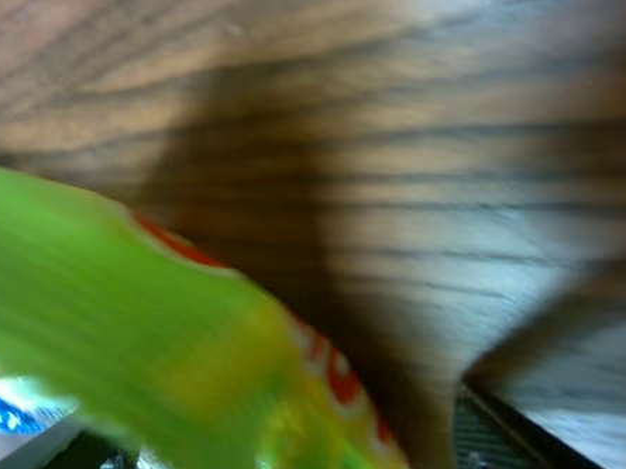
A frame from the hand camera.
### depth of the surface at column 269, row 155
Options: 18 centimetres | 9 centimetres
9 centimetres

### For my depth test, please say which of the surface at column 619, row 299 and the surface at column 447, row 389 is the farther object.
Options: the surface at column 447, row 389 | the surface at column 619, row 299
the surface at column 447, row 389

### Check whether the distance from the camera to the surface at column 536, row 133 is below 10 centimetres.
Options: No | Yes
Yes

